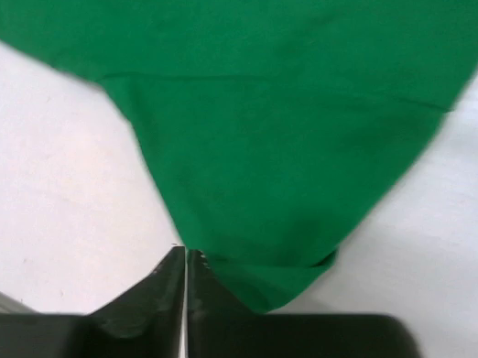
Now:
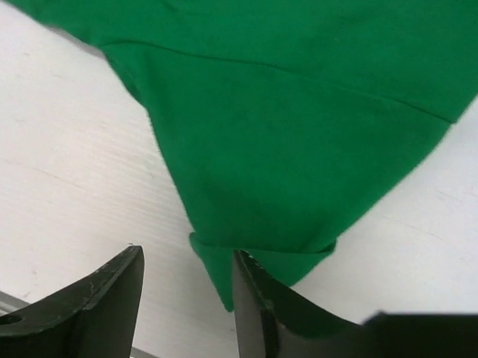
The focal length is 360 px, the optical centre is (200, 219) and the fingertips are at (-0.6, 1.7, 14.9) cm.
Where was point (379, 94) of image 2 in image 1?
[361, 91]
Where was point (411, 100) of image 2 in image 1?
[396, 92]
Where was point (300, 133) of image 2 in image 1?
[284, 140]
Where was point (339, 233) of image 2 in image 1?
[334, 244]
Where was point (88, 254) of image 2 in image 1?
[105, 275]
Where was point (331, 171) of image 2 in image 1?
[319, 177]
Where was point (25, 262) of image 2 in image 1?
[54, 283]
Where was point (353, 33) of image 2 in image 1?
[326, 33]
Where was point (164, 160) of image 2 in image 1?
[154, 181]
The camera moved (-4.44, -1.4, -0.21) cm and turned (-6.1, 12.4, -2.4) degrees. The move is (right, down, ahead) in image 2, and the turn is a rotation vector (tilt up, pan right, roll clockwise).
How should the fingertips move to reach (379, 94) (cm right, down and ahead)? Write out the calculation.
Match in image 1: (361, 91)
Lens distortion: small
With the camera's turn undone = (361, 91) rotated by (6.1, -12.4, 2.4) degrees = (285, 62)
Shift in x = 285 - 379 = -94 px
Pixels from centre = 285 - 200 = 85 px
Depth = (focal length · move right - pixels from centre · move ahead) / shift = (360 · (-4.44) - 85 · (-0.21)) / (-94) = (-1598.4 - (-17.85)) / (-94) = -1580.55 / (-94) = 16.8 cm
Right of the camera = (x - centre x) · depth / focal length = (379 - 200) · 16.8 / 360 = 8.4 cm
Down from the camera = (y - centre y) · depth / focal length = (94 - 219) · 16.8 / 360 = -5.8 cm
From the fingertips = (right, down, depth) - fingertips = (8.4, -5.8, 16.8) - (-0.6, 1.7, 14.9) = (9.0, -7.5, 1.9) cm
Between the fingers? no
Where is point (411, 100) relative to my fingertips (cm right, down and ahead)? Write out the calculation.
Match in image 1: (396, 92)
Lens distortion: small
With the camera's turn undone = (396, 92) rotated by (6.1, -12.4, 2.4) degrees = (315, 67)
Shift in x = 315 - 411 = -96 px
Pixels from centre = 315 - 200 = 115 px
Depth = (focal length · move right - pixels from centre · move ahead) / shift = (360 · (-4.44) - 115 · (-0.21)) / (-96) = (-1598.4 - (-24.15)) / (-96) = -1574.25 / (-96) = 16.4 cm
Right of the camera ≈ 9.7 cm
Down from the camera ≈ -5.6 cm
From the fingertips = (right, down, depth) - fingertips = (9.7, -5.6, 16.4) - (-0.6, 1.7, 14.9) = (10.3, -7.3, 1.5) cm
Between the fingers? no
